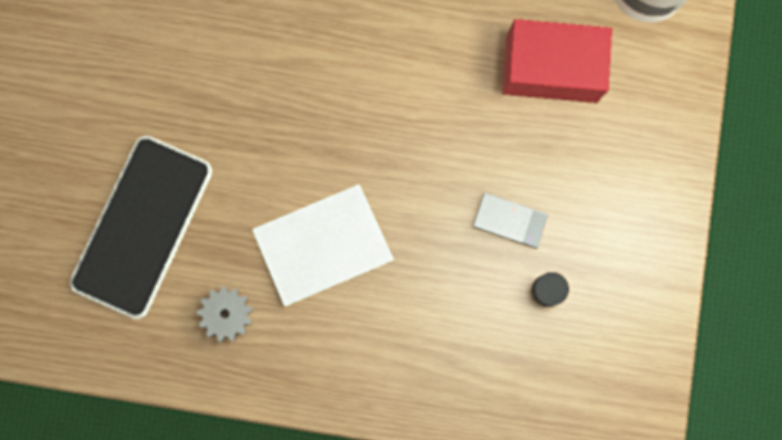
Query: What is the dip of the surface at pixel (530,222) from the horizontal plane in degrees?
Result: 0
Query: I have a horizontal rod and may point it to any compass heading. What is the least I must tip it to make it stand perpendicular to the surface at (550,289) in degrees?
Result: 90
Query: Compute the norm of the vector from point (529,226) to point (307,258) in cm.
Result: 19.2
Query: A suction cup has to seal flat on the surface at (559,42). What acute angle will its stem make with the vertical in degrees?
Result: 0
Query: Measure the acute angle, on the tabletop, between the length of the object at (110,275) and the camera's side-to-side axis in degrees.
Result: 67
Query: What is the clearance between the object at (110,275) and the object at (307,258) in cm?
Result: 5.2
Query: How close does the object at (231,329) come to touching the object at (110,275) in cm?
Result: 3.9
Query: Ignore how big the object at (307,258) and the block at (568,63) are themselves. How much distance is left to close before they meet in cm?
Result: 14.9
